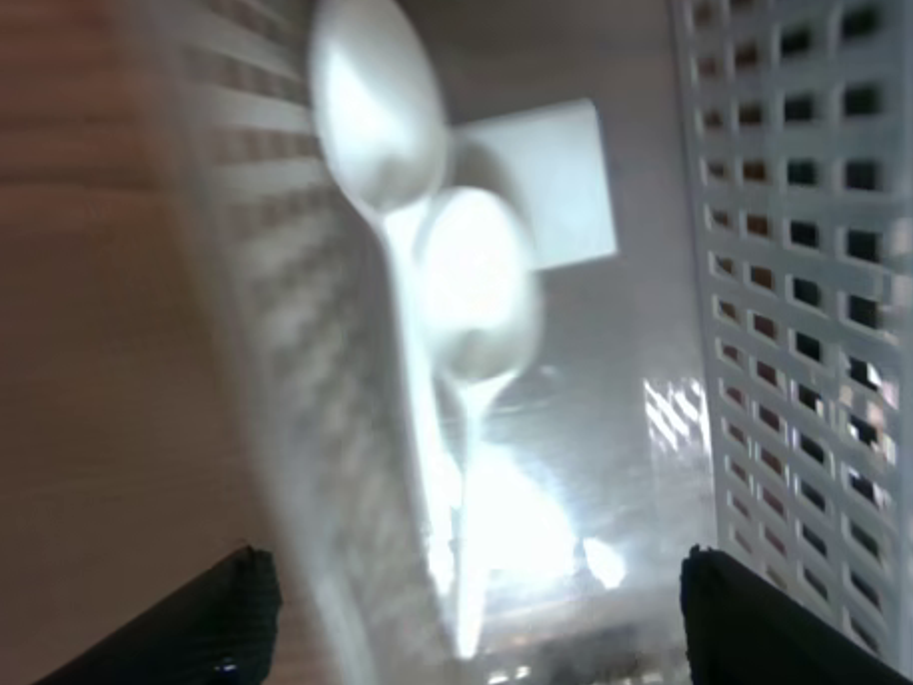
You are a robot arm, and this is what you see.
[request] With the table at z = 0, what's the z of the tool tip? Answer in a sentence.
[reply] I'd estimate 116 millimetres.
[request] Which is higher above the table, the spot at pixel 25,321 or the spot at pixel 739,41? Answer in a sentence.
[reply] It's the spot at pixel 739,41.
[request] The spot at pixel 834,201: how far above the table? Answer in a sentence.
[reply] It's 60 millimetres up.
